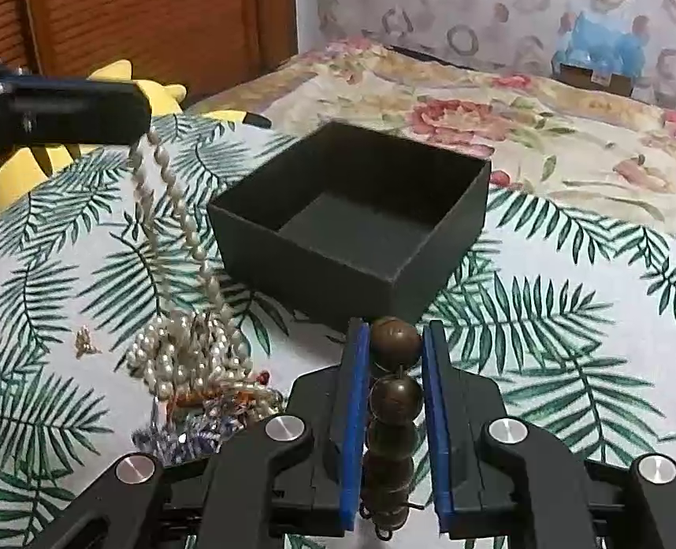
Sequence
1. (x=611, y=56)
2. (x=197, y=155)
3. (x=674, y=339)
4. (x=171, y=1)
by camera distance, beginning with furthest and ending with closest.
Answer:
(x=611, y=56) → (x=171, y=1) → (x=197, y=155) → (x=674, y=339)

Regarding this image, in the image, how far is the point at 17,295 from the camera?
316 millimetres

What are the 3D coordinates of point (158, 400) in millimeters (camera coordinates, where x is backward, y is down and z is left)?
(-248, 70, 99)

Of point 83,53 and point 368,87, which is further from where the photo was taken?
point 368,87

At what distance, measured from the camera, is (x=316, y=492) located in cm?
7.5

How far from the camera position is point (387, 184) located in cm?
34.4

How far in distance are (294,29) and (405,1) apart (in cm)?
64.4

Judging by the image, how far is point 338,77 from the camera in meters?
1.323

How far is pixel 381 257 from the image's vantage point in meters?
0.317

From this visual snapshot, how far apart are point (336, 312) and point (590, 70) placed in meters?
1.805

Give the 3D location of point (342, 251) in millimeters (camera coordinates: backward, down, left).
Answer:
(-326, -15, -3)

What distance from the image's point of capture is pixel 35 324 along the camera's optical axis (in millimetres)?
293

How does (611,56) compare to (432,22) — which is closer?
(611,56)

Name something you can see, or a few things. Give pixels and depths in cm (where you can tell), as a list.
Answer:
- brown wooden bead bracelet [395,395]
- open black square cardboard box [351,229]: 34.3 cm
- green palm-leaf cloth [596,316]: 26.3 cm

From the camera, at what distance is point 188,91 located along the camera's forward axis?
1.237m

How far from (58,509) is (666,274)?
0.393m

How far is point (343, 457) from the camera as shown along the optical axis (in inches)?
3.16

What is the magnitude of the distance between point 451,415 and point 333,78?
53.40 inches
